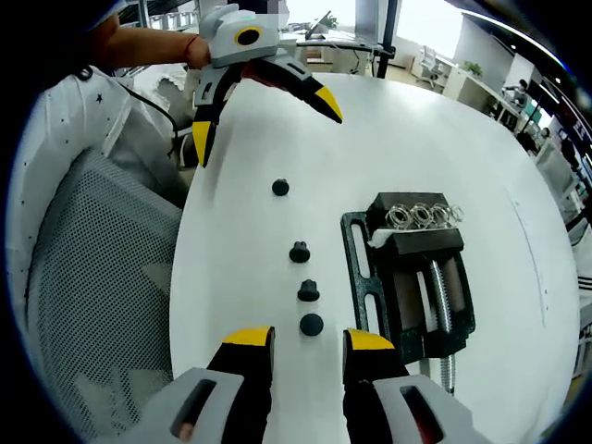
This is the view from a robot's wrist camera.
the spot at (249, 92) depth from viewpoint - 35.7 centimeters
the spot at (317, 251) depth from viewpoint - 18.5 centimeters
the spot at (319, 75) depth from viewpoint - 41.1 centimeters
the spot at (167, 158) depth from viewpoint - 26.4 centimeters
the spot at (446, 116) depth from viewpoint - 35.1 centimeters
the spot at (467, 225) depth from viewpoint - 20.0 centimeters
